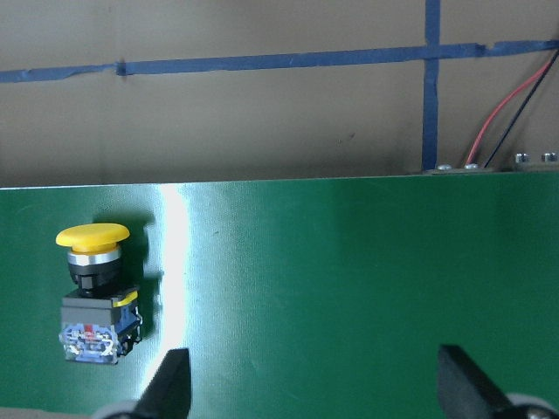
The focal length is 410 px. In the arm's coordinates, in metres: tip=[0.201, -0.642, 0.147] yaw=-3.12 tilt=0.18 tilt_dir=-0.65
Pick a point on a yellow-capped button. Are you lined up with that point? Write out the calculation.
Yellow-capped button: at (92, 239)
Where the gripper would land: (322, 306)
Error right in the image ≈ -0.130 m
Error up in the image ≈ 0.043 m
Image right, in the arm's axes = (cos(yaw), sin(yaw)) = (cos(-3.12), sin(-3.12)) = (-1.000, -0.022)
Image up, in the arm's axes = (-sin(yaw), cos(yaw)) = (0.022, -1.000)
Move = error right × image right + error up × image up = -0.130 × (-1.000, -0.022) + 0.043 × (0.022, -1.000) = (0.131, -0.040) m
New position = tip + move = (0.201, -0.642) + (0.131, -0.040) = (0.332, -0.682) m
Distance to move = √(0.131² + (-0.040)²) = 0.137 m
Lined up (within 0.02 m)? 0.137 ≥ 0.02, so no
